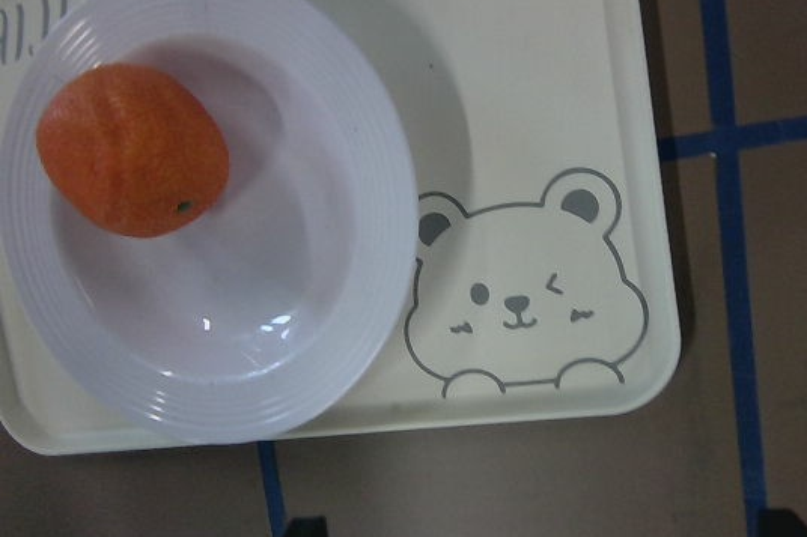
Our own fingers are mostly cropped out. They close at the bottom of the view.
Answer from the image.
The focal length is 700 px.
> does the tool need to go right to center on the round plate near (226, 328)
no
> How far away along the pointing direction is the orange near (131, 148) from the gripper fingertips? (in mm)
136 millimeters
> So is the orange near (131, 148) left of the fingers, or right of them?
left
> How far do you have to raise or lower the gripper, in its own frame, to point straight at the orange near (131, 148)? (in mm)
96 millimeters up
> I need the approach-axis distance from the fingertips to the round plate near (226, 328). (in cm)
20.6 centimeters
